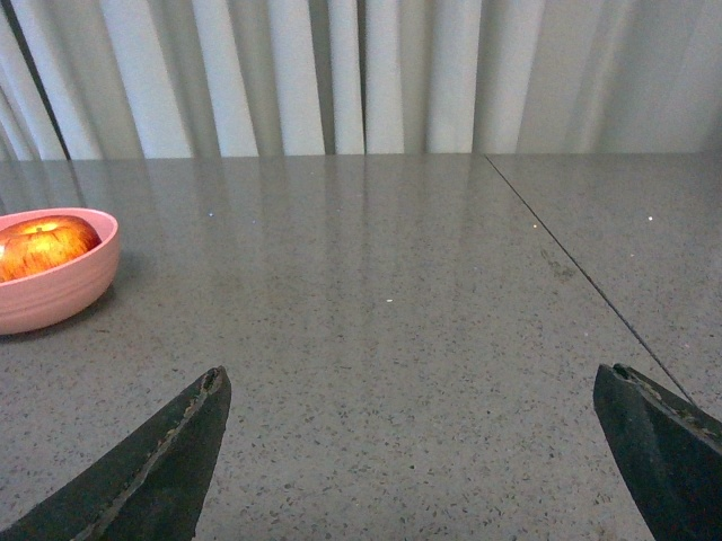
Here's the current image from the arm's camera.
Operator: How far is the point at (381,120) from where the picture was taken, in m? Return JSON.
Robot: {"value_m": 0.670}
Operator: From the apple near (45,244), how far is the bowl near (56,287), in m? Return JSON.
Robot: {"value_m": 0.047}
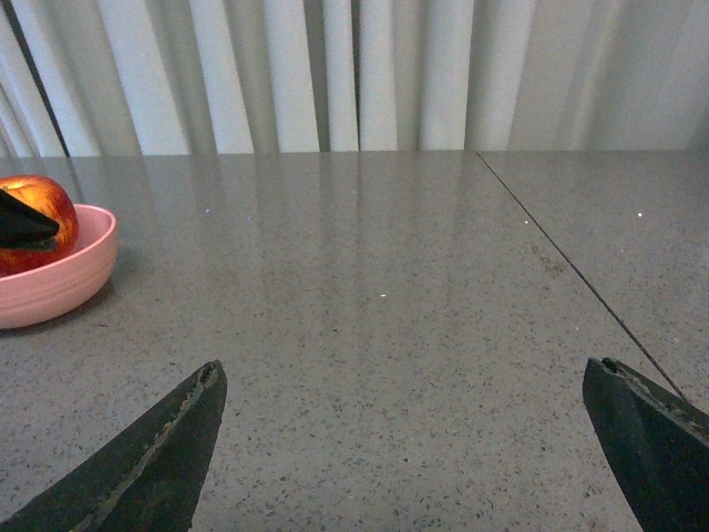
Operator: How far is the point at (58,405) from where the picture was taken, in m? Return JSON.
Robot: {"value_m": 0.254}
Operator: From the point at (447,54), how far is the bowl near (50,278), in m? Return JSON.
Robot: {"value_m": 0.569}
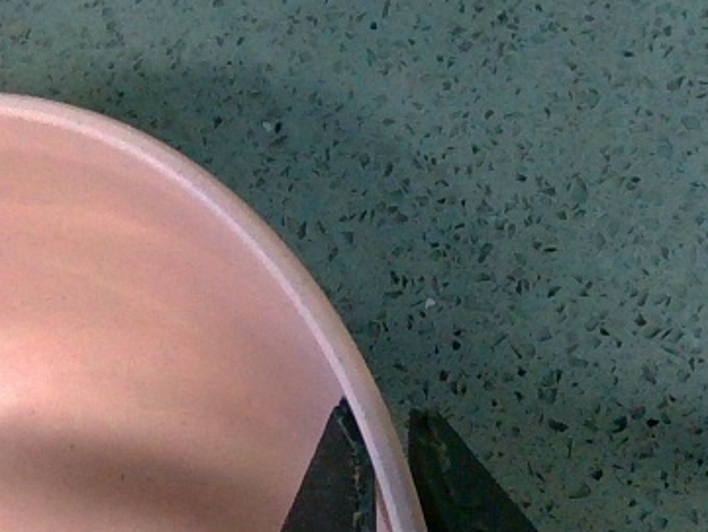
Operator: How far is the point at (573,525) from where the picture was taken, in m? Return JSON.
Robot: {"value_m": 0.135}
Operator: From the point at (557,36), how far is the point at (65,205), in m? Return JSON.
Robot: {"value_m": 0.106}
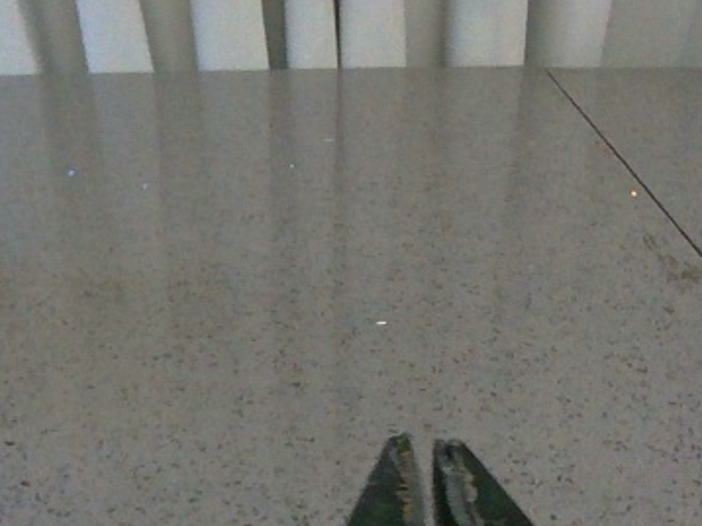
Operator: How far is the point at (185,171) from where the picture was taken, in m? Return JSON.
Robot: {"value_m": 0.501}
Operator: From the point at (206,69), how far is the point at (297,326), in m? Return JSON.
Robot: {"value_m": 0.421}
